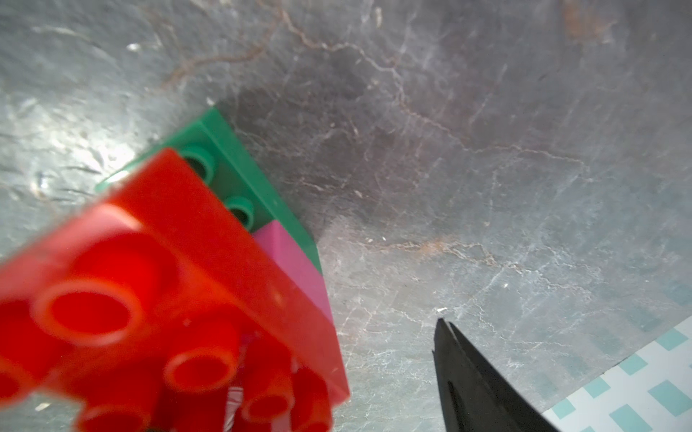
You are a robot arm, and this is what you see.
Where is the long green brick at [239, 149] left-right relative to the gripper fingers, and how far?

Left 38 mm.

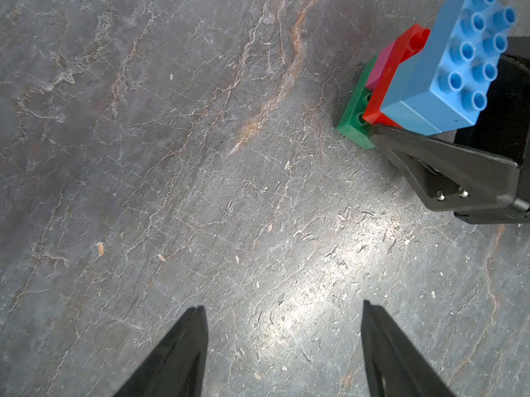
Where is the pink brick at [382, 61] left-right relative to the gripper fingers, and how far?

Right 72 mm.

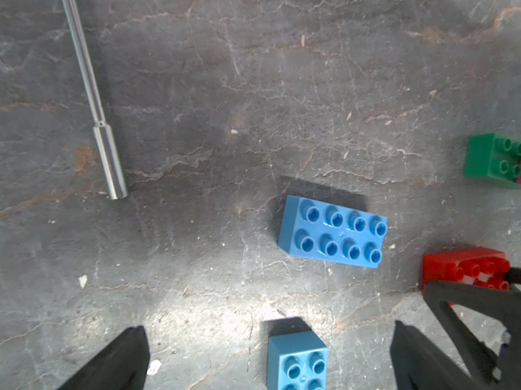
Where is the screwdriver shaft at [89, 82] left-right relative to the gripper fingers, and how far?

Left 80 mm.

